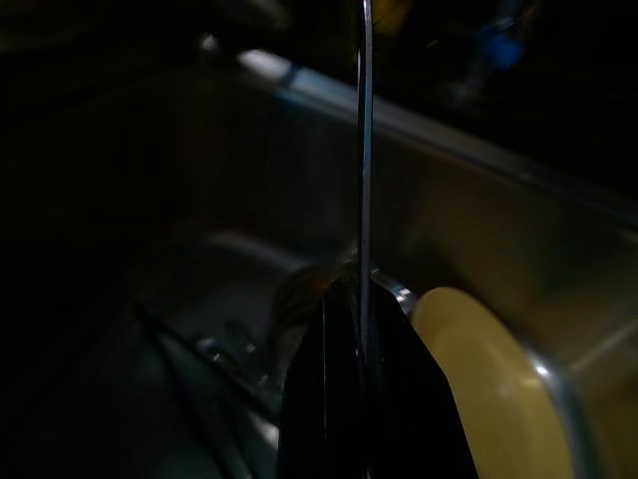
The picture puts the surface at (513,338) at a depth of 16.9 inches.
From the viewpoint of this photo, the surface at (241,317) is 15.5 inches away.
From the viewpoint of this photo, the surface at (295,98) is 14.5 inches away.
A straight line from the surface at (317,206) to the surface at (534,364) would be 11.1 inches long.
